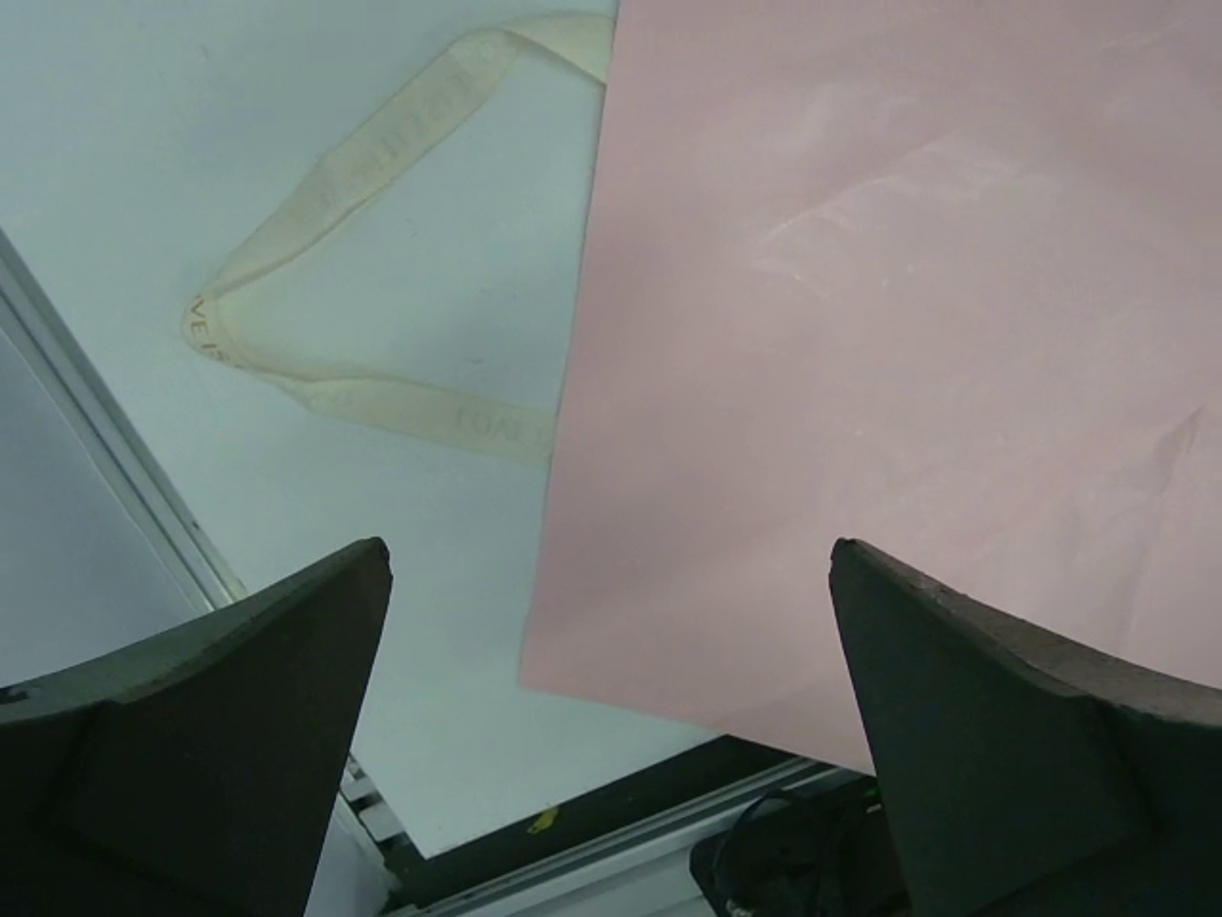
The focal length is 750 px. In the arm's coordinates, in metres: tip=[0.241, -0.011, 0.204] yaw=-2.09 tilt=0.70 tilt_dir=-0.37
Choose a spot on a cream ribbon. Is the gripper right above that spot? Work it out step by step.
Cream ribbon: at (461, 81)
Where the gripper would land: (667, 426)
Error right in the image ≈ -0.087 m
Error up in the image ≈ 0.145 m
Image right, in the arm's axes = (cos(yaw), sin(yaw)) = (cos(-2.09), sin(-2.09)) = (-0.496, -0.868)
Image up, in the arm's axes = (-sin(yaw), cos(yaw)) = (0.868, -0.496)
Move = error right × image right + error up × image up = -0.087 × (-0.496, -0.868) + 0.145 × (0.868, -0.496) = (0.169, 0.004) m
New position = tip + move = (0.241, -0.011) + (0.169, 0.004) = (0.410, -0.007) m
Length of the move = √(0.169² + 0.004²) = 0.169 m
Lined up (within 0.02 m)? 0.169 ≥ 0.02, so no
